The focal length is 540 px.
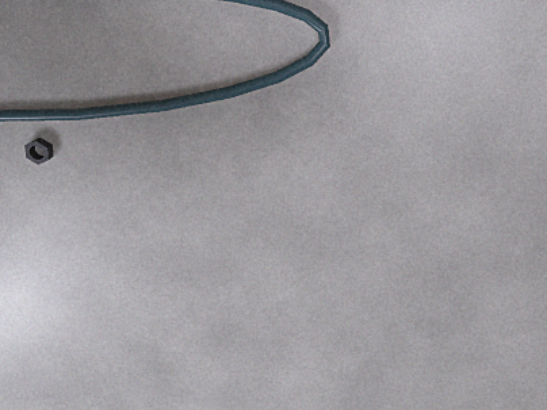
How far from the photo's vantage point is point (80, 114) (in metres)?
0.313

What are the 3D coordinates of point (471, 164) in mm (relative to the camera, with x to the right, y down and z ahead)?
(117, -24, 310)

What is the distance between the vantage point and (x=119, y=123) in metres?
0.320

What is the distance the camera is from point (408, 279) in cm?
34.7

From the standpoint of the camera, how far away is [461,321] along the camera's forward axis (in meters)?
0.357

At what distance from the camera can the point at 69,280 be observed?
0.369 m

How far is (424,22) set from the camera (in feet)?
0.921

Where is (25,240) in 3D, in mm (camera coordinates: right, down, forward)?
(-156, 22, 359)

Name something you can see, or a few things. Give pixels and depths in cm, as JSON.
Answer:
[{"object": "nut", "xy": [34, 154], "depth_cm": 33.0}]

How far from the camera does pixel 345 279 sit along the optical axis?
0.351m

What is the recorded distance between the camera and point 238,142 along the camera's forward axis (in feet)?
1.045
